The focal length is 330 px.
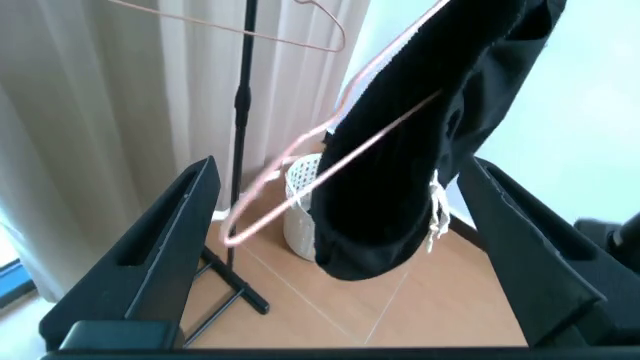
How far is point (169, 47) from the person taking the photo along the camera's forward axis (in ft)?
2.44

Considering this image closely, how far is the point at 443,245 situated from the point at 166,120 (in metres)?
1.39

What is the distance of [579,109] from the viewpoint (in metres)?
1.15

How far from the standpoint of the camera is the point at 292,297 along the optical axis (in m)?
1.31

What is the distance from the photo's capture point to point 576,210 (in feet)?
4.24

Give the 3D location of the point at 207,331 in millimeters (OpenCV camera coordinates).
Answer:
(-395, 540, 1150)

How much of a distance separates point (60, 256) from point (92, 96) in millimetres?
469

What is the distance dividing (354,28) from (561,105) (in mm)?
812

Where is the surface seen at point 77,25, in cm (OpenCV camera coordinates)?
(-44.6, -28.8, 59.4)

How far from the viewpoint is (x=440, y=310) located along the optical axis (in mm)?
1363

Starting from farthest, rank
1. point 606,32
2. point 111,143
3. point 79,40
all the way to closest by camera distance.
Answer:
point 606,32 → point 111,143 → point 79,40

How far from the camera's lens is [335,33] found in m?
1.11

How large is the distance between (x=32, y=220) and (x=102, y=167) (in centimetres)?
18.7

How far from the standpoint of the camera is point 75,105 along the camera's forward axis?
68.0cm

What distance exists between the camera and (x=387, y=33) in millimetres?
1333

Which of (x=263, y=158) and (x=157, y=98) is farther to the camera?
(x=263, y=158)

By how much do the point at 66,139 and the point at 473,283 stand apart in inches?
63.34

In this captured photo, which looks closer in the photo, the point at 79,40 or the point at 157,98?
the point at 79,40

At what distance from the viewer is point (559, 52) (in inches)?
44.19

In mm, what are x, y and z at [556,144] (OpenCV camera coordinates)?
(922, -140, 1240)

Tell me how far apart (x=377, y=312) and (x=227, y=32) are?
1.15 meters

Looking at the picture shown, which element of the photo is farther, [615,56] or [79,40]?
[615,56]

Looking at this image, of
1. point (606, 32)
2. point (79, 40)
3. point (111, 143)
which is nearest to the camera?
point (79, 40)
